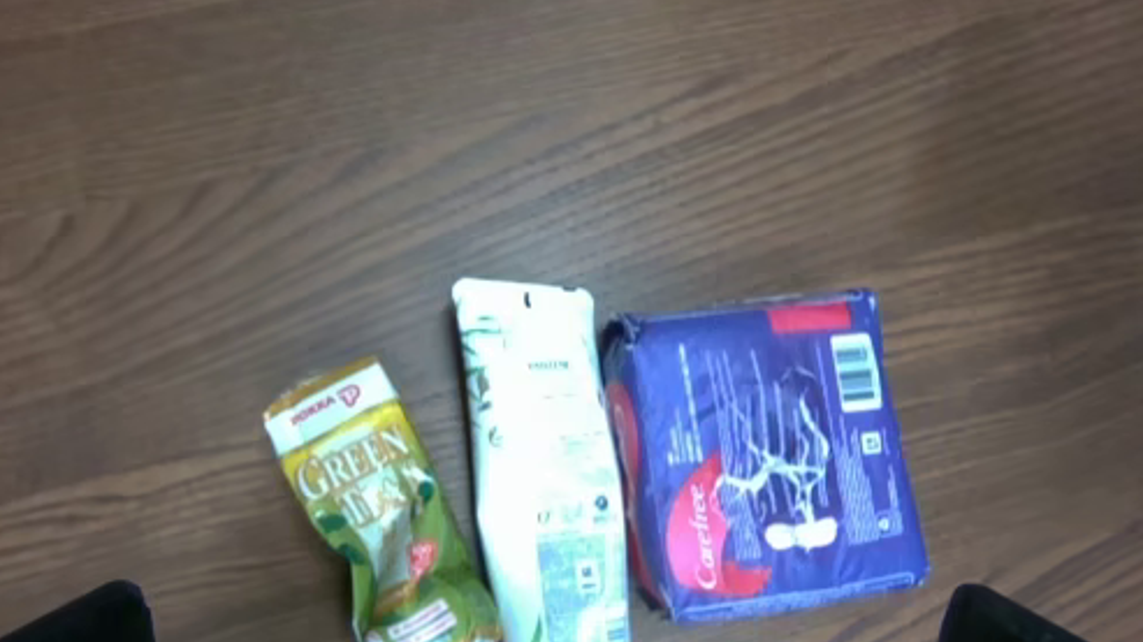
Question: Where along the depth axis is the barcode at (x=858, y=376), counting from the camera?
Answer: 32.0 cm

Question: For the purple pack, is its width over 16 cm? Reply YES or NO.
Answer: NO

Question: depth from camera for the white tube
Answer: 31.7 cm

